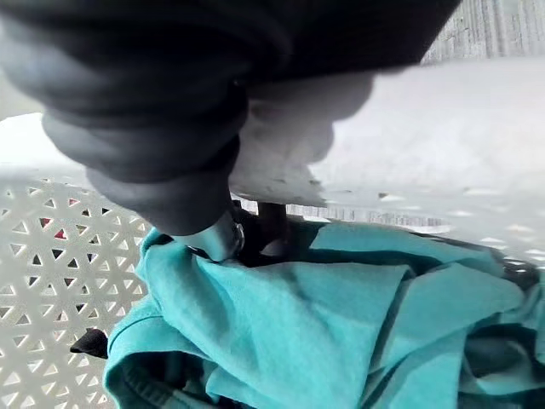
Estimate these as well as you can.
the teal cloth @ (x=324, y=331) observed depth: 87 mm.
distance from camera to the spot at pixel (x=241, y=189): 85 mm.
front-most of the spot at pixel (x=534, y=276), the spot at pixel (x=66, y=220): The spot at pixel (x=534, y=276).
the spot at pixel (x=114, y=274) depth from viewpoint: 178 mm.
